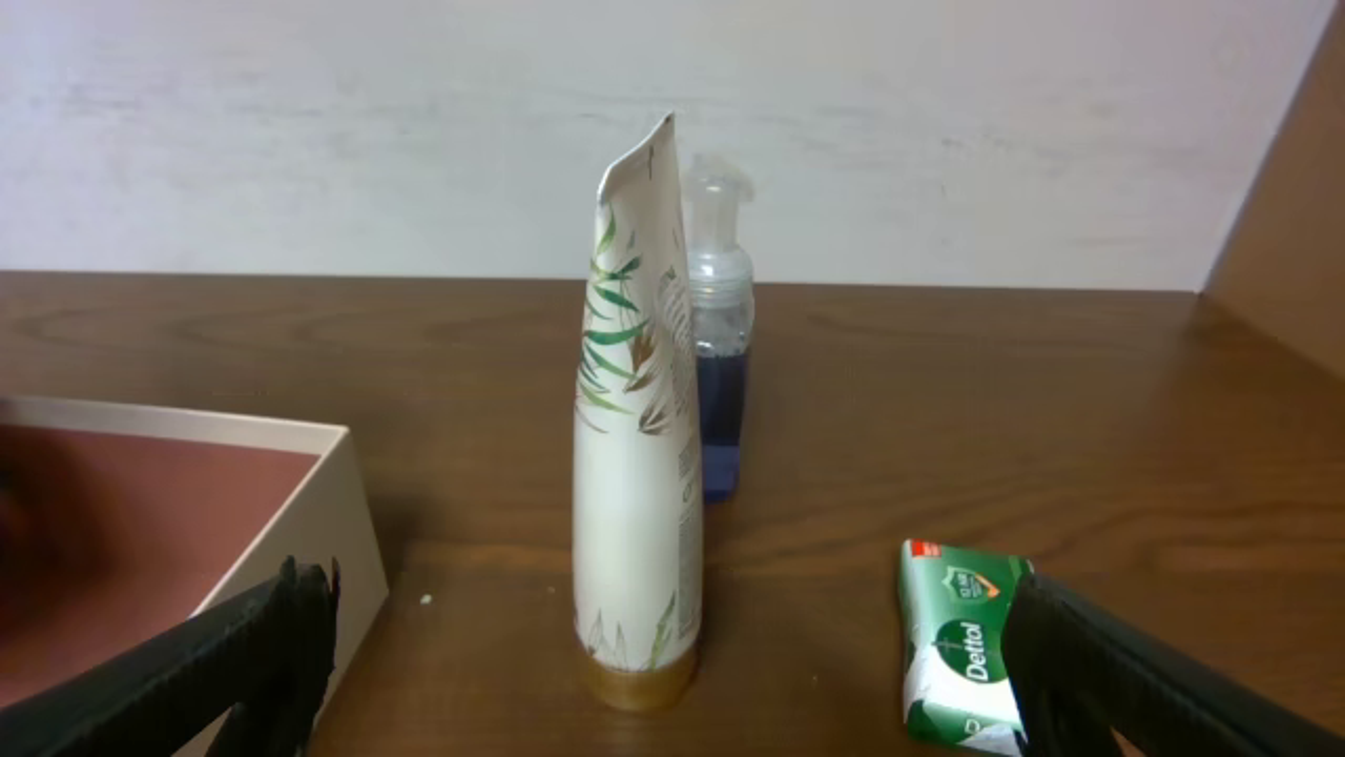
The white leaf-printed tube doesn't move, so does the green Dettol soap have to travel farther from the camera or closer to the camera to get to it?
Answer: closer
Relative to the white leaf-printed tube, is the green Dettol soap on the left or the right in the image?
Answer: right
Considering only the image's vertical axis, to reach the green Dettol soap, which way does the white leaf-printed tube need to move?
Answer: down
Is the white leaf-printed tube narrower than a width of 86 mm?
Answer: yes
